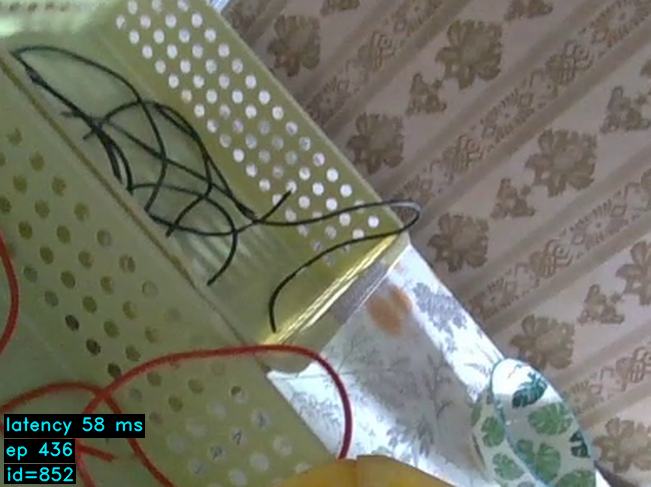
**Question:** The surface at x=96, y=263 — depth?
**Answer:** 28.7 cm.

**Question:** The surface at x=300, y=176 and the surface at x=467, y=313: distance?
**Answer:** 32.2 cm.

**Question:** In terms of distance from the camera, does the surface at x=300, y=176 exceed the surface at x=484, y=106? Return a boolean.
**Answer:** False

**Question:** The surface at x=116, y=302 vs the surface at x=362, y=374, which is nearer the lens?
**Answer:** The surface at x=116, y=302.

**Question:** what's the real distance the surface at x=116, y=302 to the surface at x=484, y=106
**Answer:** 47.0 cm.

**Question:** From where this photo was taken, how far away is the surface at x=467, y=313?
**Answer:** 71.4 cm.

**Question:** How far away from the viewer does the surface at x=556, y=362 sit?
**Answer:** 68.4 cm.

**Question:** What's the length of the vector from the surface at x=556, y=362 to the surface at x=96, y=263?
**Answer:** 53.9 cm.

